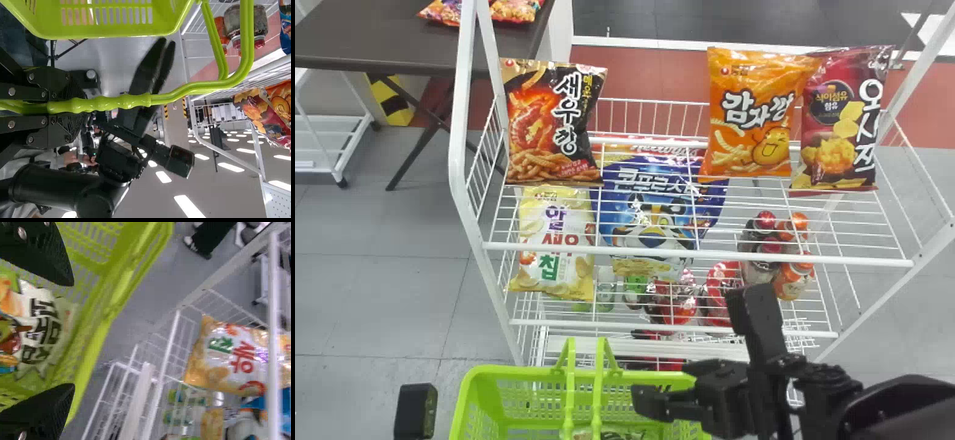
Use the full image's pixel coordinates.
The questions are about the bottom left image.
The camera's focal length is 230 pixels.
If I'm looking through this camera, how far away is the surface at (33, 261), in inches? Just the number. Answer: 5.1
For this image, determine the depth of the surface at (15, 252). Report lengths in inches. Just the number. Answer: 4.7
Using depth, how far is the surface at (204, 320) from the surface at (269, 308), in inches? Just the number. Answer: 11.8
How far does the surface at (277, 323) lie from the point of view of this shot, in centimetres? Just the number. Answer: 24.2
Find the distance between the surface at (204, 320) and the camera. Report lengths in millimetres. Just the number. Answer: 557
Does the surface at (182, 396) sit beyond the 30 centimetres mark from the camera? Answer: Yes
